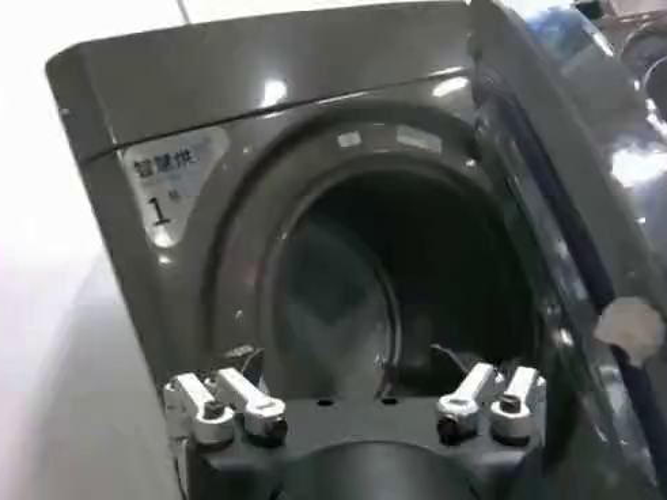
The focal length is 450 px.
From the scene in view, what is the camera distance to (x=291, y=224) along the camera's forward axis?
56.9 centimetres

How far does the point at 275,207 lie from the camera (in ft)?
1.86

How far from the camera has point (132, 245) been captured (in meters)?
0.52

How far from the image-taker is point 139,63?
0.55m

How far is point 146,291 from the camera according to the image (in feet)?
1.69

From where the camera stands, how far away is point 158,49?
0.56 metres

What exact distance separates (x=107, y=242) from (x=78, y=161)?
0.11m

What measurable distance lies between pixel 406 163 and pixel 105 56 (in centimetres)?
40.2

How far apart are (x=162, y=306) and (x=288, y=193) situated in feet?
0.67

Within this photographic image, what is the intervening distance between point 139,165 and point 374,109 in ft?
1.04

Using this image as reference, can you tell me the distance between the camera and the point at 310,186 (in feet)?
1.93

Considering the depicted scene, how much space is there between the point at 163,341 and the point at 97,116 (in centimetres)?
27.8

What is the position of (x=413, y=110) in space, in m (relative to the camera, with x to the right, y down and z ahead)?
(0.114, -0.198, 0.640)

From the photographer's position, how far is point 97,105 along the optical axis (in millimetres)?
530

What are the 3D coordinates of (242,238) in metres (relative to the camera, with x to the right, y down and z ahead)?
(-0.111, -0.014, 0.548)

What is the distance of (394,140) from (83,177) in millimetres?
401

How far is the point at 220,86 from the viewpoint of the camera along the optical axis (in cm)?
57.6

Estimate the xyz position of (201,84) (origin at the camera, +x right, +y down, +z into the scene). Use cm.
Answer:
(-16.7, -20.9, 56.8)
